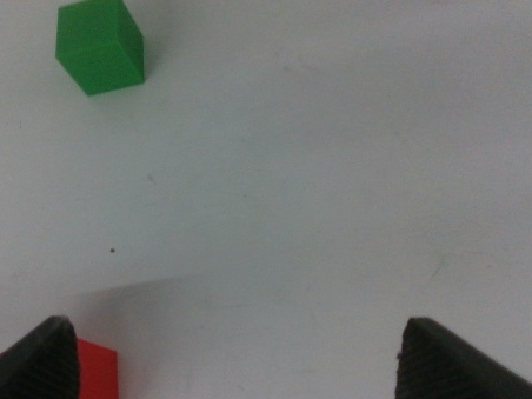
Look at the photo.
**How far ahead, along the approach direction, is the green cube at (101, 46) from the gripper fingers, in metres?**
0.307 m

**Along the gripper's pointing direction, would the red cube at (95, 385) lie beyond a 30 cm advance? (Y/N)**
N

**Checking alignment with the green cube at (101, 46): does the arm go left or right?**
left

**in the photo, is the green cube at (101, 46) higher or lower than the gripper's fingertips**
higher

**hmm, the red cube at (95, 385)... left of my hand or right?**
left

